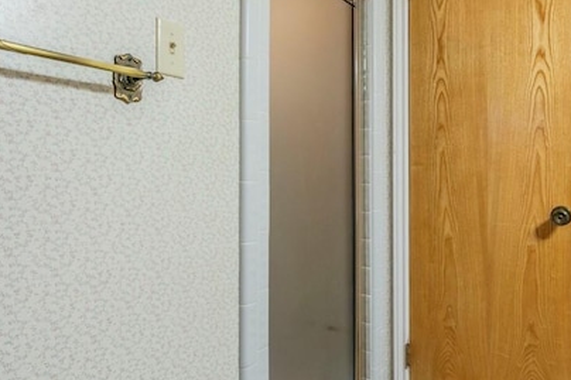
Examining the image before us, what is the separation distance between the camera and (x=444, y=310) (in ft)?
5.60

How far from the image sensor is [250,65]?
1111mm

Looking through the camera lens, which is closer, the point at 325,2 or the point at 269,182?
the point at 269,182

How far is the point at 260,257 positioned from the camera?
44.8 inches

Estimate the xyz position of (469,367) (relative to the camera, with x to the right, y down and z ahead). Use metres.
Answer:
(0.68, 0.65, 1.65)

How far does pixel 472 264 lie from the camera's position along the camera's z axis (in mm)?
1649

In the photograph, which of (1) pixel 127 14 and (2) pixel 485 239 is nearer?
(1) pixel 127 14

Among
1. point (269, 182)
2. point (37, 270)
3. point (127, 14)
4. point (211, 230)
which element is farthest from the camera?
point (269, 182)

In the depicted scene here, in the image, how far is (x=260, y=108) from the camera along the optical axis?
1141 mm

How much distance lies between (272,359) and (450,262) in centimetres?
80

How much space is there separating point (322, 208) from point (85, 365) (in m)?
0.92

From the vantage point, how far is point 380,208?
1.76 m

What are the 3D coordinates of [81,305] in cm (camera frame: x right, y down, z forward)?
(-34, 19, 76)

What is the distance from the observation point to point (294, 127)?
54.1 inches

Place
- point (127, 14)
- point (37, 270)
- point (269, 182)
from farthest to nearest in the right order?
1. point (269, 182)
2. point (127, 14)
3. point (37, 270)

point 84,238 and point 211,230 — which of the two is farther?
point 211,230

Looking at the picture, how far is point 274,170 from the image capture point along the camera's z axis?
128cm

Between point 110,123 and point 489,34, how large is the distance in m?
1.39

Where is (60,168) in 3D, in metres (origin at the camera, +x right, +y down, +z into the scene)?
(-0.36, -0.03, 0.73)

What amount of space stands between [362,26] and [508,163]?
73 cm

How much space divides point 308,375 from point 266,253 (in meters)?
0.53

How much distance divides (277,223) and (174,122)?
0.48 metres

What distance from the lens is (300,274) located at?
140 centimetres
